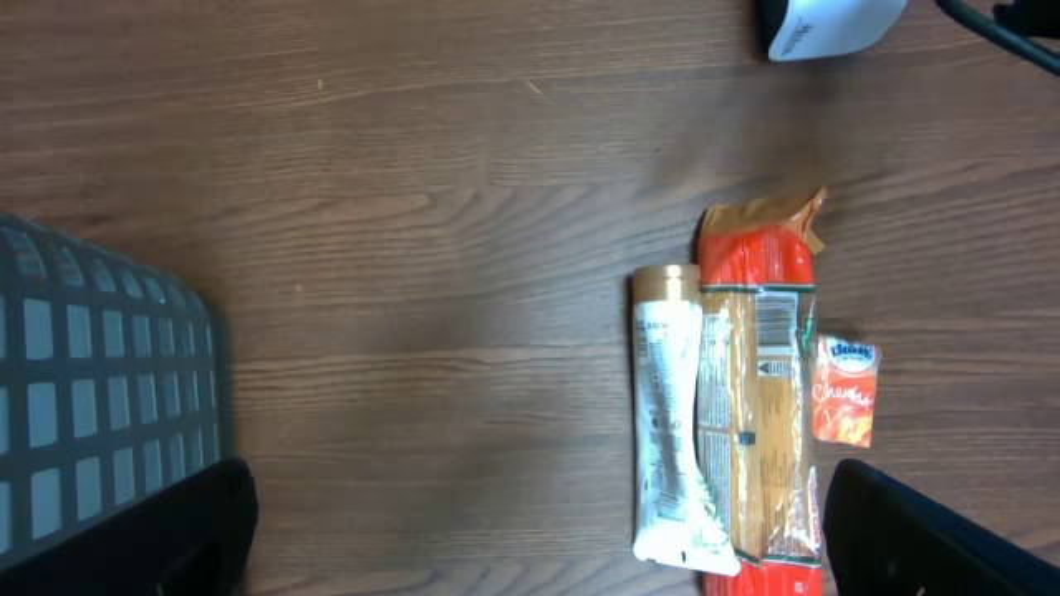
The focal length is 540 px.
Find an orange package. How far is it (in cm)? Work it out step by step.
Location: (848, 361)
Opposite edges: (838, 440), (850, 341)
Apparent span = sqrt((850 - 838)**2 + (440 - 341)**2) = 100 px
True span ~ 7.0 cm
Distance from the camera = focal length * true span / apparent span = 540 * 7.0 / 100 = 37.8 cm
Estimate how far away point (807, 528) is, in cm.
9.1
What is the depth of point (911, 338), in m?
0.41
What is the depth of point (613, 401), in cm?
40.9
